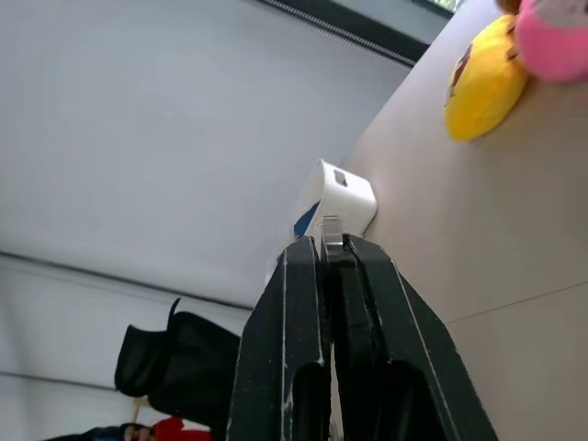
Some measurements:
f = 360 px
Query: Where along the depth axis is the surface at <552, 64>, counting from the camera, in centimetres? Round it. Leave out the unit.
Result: 25
